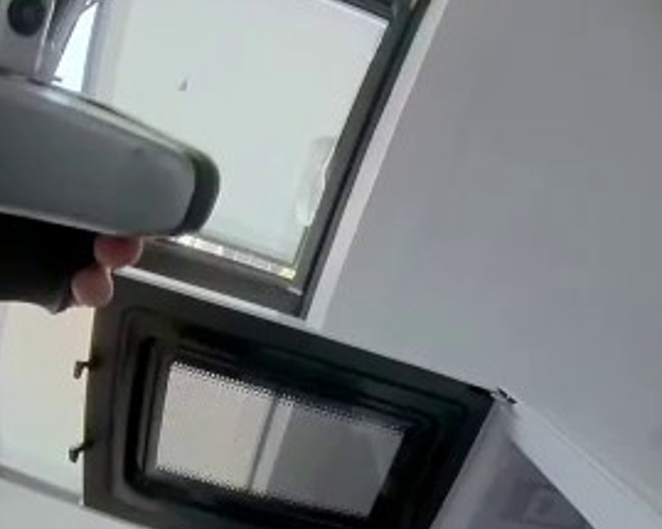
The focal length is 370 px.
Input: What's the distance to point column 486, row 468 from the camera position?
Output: 0.281 m
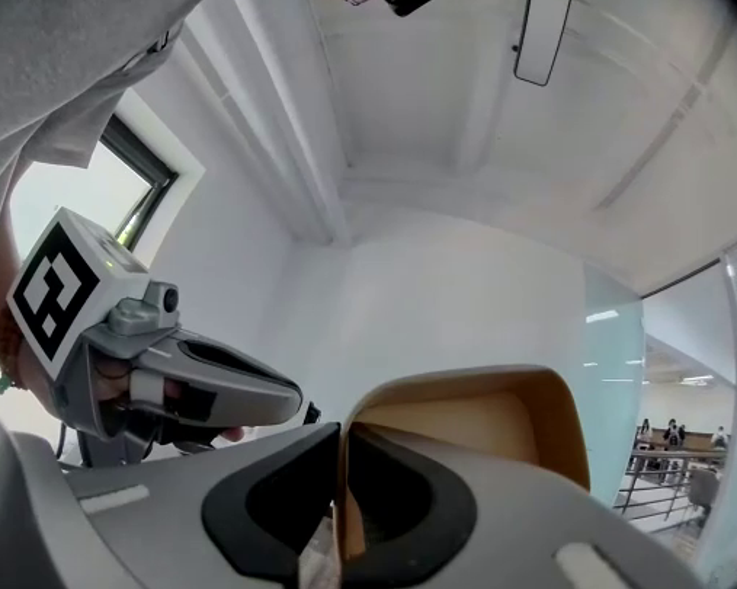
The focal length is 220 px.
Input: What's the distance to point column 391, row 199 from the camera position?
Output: 2.058 m
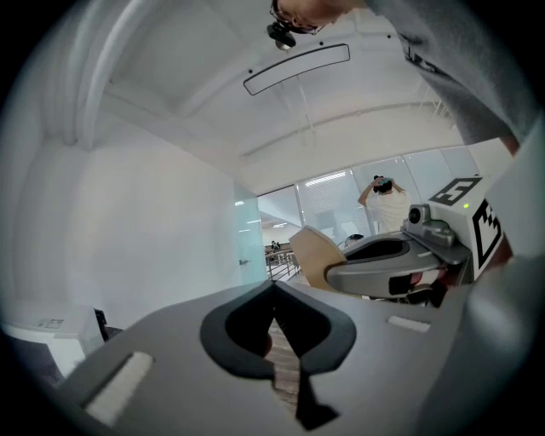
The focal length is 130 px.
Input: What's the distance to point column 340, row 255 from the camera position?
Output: 0.118 m
